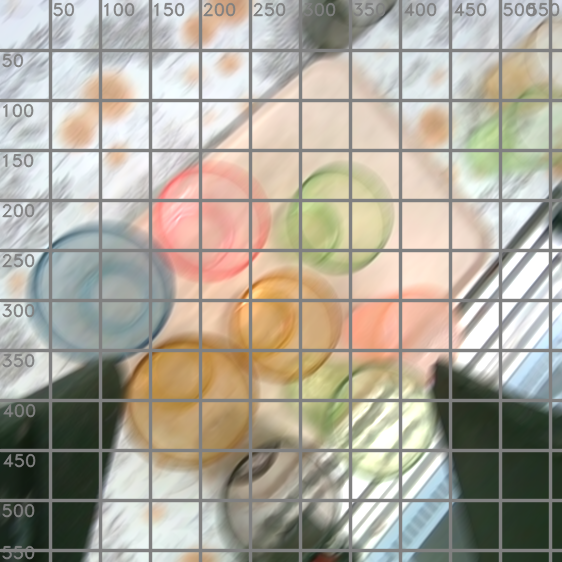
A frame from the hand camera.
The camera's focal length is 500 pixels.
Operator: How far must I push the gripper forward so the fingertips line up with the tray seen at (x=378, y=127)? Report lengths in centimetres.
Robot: about 37.9 centimeters
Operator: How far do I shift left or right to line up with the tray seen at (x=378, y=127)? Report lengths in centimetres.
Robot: 10.2 centimeters to the right
